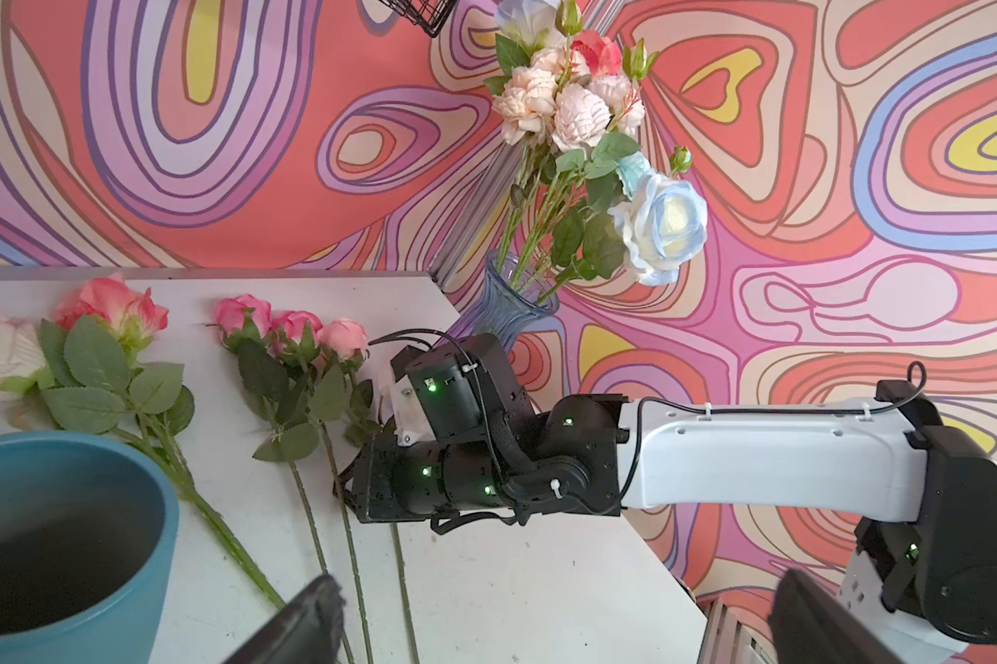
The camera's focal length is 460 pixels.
To start with the leftmost of the two items in the image, which should the arm pick up, the blue cup at 62,509 or the green stem at 414,640?

the blue cup

A crop window is centered on the blue cup at 62,509. To re-center it on the vase at 506,308, which way should it slide, right or left?

right

By the rule that equal-sized things look smaller with distance, which of two equal-sized objects at these positions would seem largest, the vase at 506,308 or the blue cup at 62,509?

the blue cup

